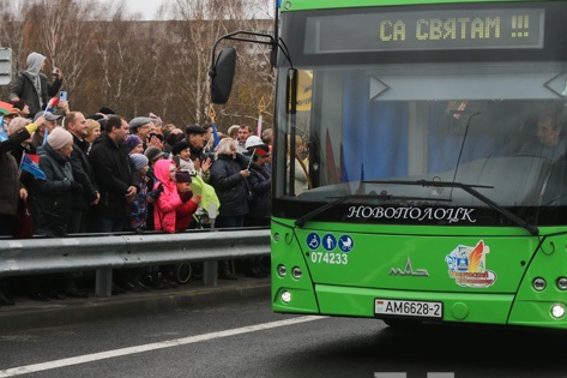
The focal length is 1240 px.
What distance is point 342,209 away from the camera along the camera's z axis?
8.95m

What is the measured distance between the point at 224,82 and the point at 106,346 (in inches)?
93.1

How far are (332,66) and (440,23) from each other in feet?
2.78

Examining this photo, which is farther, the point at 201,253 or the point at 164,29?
the point at 164,29

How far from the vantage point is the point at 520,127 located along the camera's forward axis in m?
8.54

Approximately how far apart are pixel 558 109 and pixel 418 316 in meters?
1.74

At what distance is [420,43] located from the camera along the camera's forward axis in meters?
8.86

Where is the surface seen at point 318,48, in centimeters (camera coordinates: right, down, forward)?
(26, -104, 913)

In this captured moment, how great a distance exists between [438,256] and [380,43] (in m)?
1.60

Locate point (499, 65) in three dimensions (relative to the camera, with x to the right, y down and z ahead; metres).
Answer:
(1.52, -0.87, 8.68)

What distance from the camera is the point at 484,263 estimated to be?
8.57 meters

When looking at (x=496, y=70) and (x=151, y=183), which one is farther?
(x=151, y=183)

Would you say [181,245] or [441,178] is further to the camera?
[181,245]

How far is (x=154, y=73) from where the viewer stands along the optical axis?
73.0 m

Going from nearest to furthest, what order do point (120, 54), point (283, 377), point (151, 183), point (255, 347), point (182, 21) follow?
point (283, 377), point (255, 347), point (151, 183), point (182, 21), point (120, 54)

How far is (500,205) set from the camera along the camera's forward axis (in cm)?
850

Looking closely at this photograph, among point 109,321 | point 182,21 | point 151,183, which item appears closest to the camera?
point 109,321

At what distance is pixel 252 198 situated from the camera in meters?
15.9

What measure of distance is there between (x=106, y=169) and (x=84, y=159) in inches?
12.5

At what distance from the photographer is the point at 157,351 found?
31.8ft

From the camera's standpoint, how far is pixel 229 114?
56549 millimetres

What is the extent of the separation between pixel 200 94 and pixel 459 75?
49.5 meters

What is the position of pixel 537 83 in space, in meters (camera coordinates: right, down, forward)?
(1.79, -0.74, 8.63)
